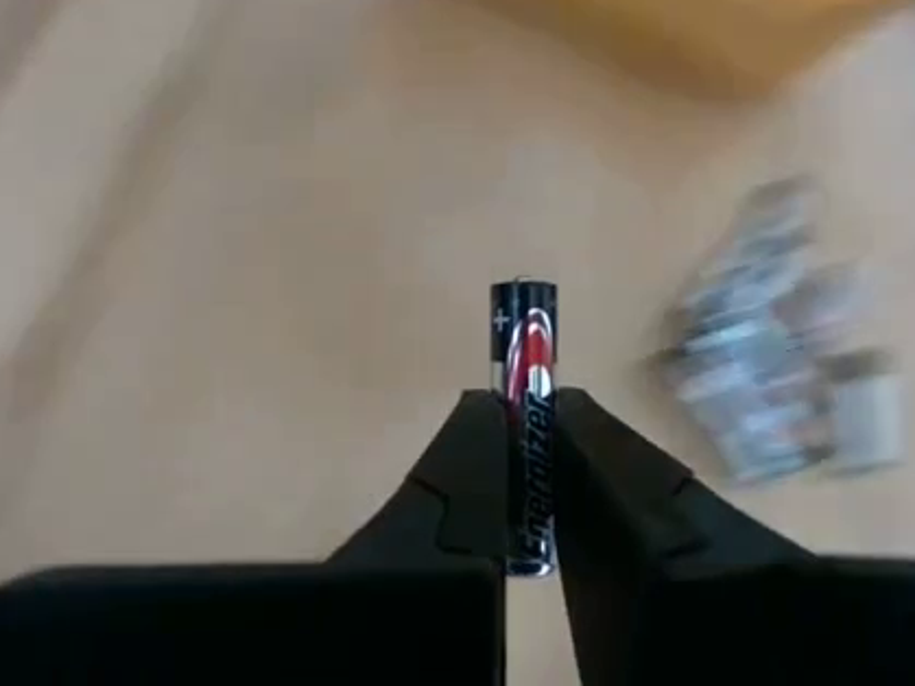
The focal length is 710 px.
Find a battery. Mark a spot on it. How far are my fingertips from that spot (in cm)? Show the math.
Where the fingertips would meet: at (524, 418), depth ~ 10.9 cm
Battery: at (525, 296), depth ~ 10.4 cm
Ahead = object depth - fingertip depth = 10.4 - 10.9 = -0.5 cm
Right of the fingertips ~ 0.0 cm
Down from the fingertips ~ -1.9 cm
Distance = sqrt(ahead**2 + right**2 + down**2) = sqrt((-0.5)**2 + 0.0**2 + (-1.9)**2) = 2.0 cm
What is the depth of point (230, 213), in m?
0.210
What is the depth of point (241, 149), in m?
0.221
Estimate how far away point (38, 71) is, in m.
0.211
